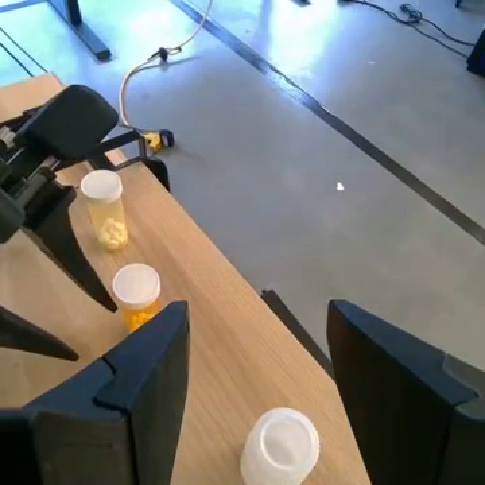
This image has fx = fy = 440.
Forward gap along the gripper's axis between gripper tips and the white bottle seen at (282, 445)? Roughly is fine.

about 2in

Along the approach vector, what's the offset from the TCP to the capless yellow bottle seen at (104, 209)? Roughly is fine.

about 7in

